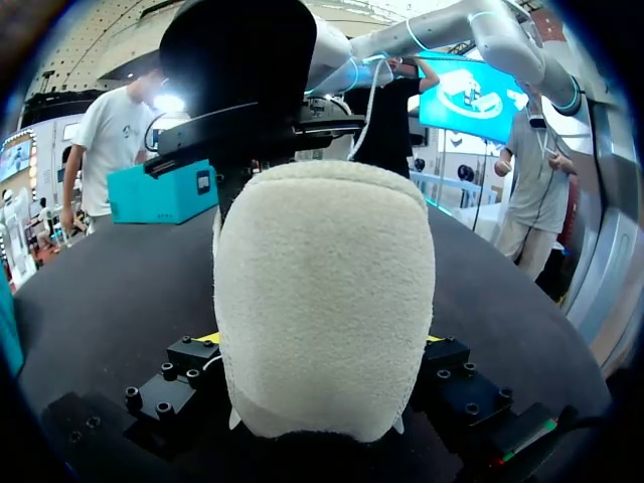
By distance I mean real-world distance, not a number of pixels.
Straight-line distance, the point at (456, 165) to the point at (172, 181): 430 centimeters.
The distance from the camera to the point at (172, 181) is 33 centimeters.
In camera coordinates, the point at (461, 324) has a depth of 15 centimeters.
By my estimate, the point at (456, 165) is 322 centimeters from the camera.
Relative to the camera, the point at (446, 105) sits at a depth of 104 centimeters.
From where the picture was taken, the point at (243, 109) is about 9 centimeters away.
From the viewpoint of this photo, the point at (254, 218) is 5 centimeters away.
